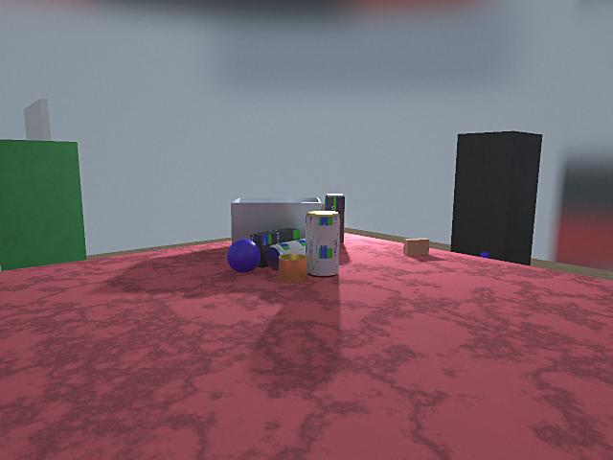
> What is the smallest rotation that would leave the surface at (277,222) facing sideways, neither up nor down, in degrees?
~0 degrees
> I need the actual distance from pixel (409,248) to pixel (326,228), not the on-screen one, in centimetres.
~30 cm
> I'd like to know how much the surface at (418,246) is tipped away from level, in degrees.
~90 degrees
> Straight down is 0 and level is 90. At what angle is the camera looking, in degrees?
~81 degrees
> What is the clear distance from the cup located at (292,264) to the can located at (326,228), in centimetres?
~1 cm
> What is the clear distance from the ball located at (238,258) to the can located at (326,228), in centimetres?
~9 cm
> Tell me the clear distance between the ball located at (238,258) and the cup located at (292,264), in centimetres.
~5 cm
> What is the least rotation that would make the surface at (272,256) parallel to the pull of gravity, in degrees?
~0 degrees
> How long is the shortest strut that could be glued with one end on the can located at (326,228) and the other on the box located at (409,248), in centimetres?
~23 cm
